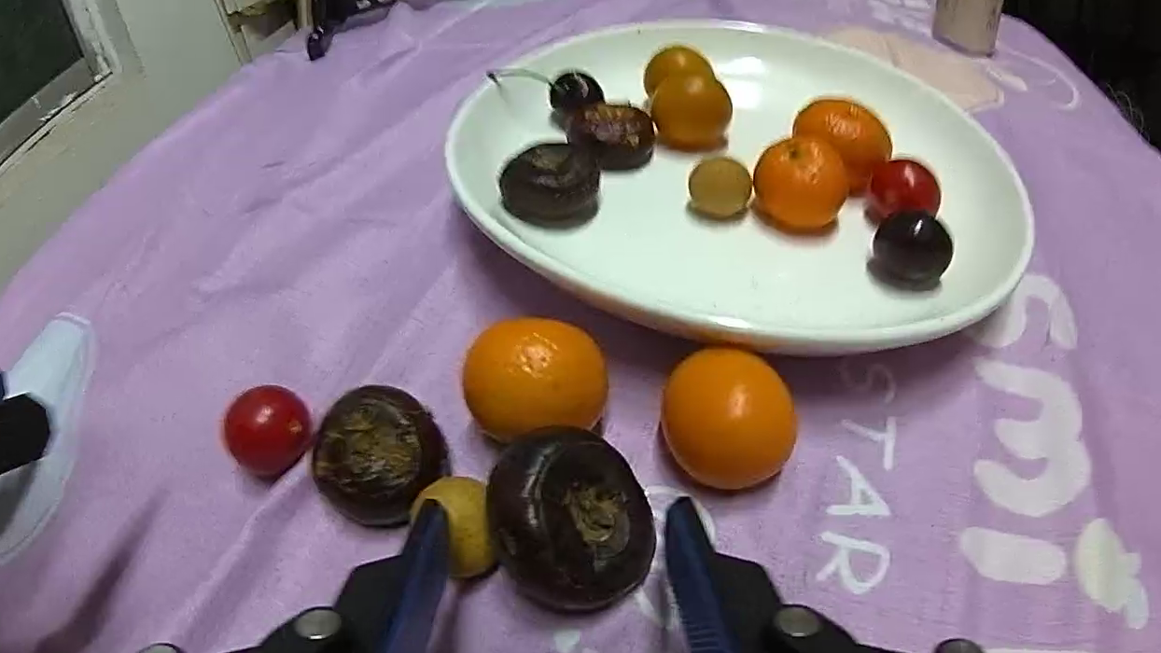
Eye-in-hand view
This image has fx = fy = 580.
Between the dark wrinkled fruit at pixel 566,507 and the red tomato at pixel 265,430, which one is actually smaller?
the red tomato

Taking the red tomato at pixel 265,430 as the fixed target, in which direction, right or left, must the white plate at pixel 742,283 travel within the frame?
left

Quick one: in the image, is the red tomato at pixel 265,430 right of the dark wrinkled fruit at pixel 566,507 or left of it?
left

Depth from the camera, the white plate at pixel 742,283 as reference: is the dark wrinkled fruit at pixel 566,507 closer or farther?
closer

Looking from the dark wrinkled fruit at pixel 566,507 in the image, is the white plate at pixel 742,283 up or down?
up

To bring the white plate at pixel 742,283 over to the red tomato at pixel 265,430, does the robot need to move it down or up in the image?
down

